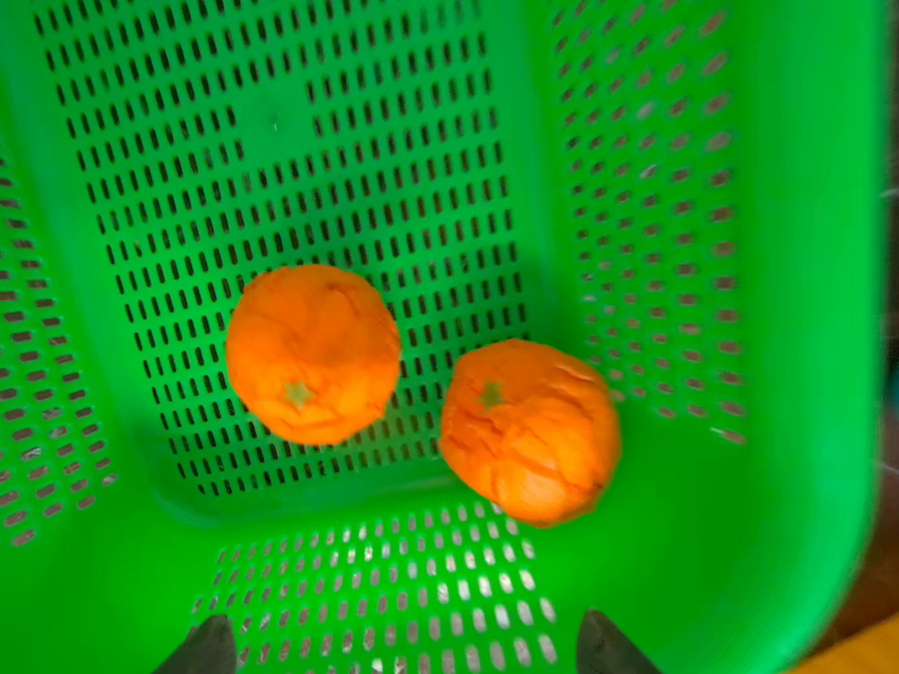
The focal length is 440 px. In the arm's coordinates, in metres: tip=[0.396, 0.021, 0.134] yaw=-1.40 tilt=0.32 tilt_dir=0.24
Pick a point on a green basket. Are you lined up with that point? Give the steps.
Green basket: at (795, 338)
Where the gripper would land: (408, 471)
Error right in the image ≈ 0.083 m
Error up in the image ≈ 0.060 m
Image right, in the arm's axes = (cos(yaw), sin(yaw)) = (cos(-1.40), sin(-1.40)) = (0.170, -0.985)
Image up, in the arm's axes = (-sin(yaw), cos(yaw)) = (0.985, 0.170)
Move = error right * image right + error up * image up = 0.083 * (0.170, -0.985) + 0.060 * (0.985, 0.170) = (0.073, -0.072) m
New position = tip + move = (0.396, 0.021) + (0.073, -0.072) = (0.469, -0.051) m
Length of the move = sqrt(0.073^2 + (-0.072)^2) = 0.103 m
Lined up (within 0.02 m)? 0.103 >= 0.02, so no
